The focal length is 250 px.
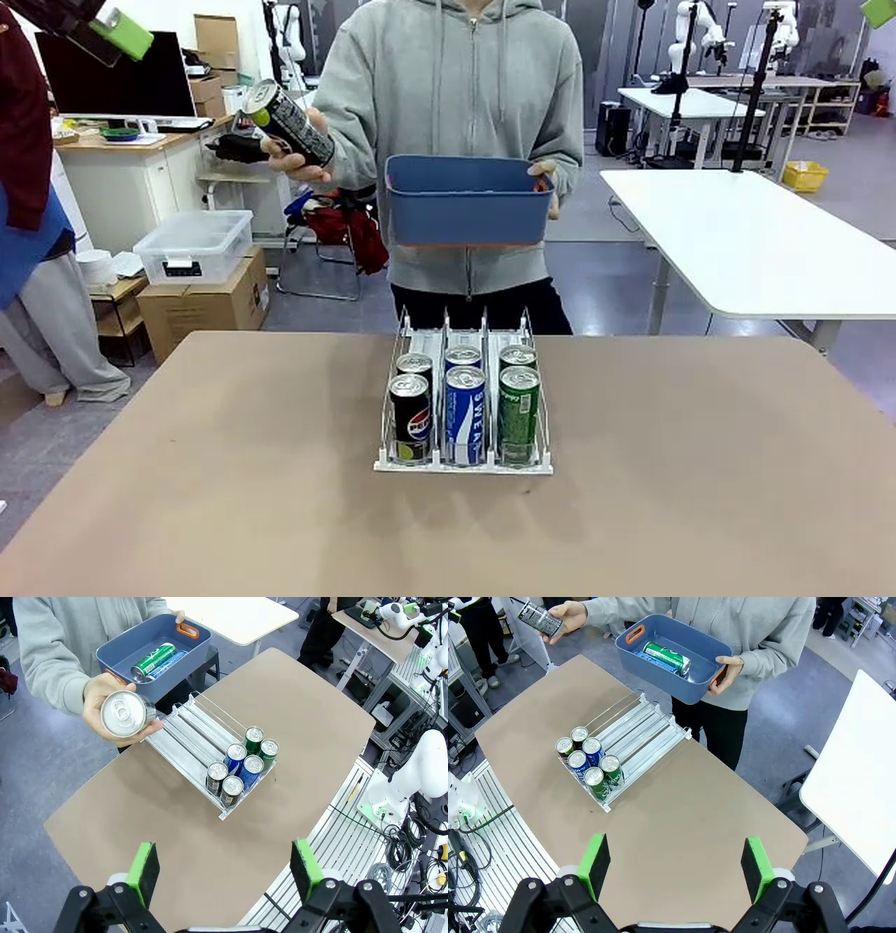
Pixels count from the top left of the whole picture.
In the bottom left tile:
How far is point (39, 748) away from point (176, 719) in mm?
1552

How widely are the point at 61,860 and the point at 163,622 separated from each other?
4.945 ft

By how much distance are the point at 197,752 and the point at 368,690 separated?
2377 mm

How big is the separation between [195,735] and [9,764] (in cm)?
183.2

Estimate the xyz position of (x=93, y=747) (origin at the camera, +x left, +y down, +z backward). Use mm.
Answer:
(986, -151, -1711)

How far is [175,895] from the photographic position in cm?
59.1

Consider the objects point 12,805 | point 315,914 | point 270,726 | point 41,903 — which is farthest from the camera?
point 12,805

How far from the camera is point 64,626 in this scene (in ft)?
1.638

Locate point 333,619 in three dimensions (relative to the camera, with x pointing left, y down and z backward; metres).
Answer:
(-0.914, -1.243, -1.731)

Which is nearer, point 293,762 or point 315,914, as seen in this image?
point 315,914

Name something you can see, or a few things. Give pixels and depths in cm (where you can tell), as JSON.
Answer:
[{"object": "dispenser", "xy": [183, 733], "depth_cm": 80.5}, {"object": "held can", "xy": [123, 713]}]

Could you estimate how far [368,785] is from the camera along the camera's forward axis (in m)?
0.950

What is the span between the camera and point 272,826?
708 millimetres

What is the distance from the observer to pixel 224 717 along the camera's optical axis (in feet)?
2.814

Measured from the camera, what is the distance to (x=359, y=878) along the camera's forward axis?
78.4 cm

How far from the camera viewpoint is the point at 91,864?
1.945 ft

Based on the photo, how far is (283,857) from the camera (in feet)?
2.196

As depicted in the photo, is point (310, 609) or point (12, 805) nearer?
point (12, 805)
